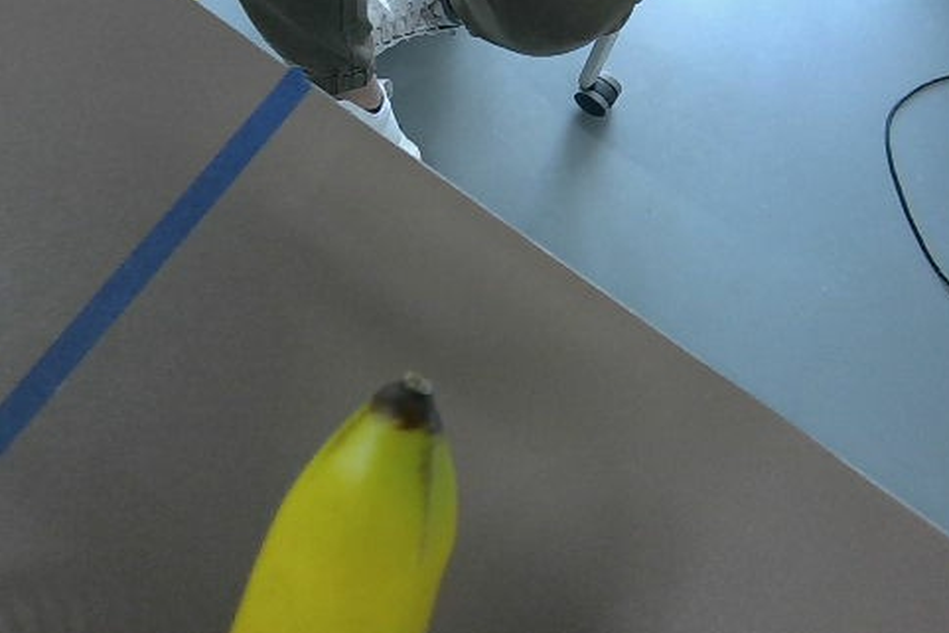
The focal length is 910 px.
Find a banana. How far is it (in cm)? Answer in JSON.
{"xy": [342, 588], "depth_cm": 18.1}
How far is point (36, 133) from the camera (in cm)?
29.6
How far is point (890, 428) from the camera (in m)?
1.109
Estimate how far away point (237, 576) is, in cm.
25.9
